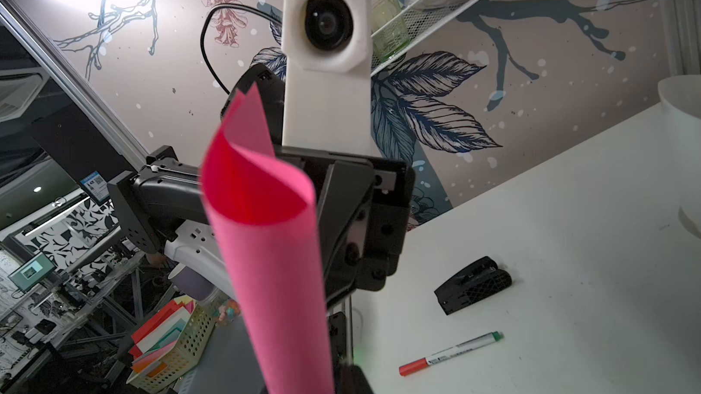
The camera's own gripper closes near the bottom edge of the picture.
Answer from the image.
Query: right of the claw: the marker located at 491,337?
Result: Yes
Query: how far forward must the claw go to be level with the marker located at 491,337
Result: ~0.215 metres
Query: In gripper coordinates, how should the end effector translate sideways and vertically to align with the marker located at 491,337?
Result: Right: 0.233 metres / down: 0.221 metres
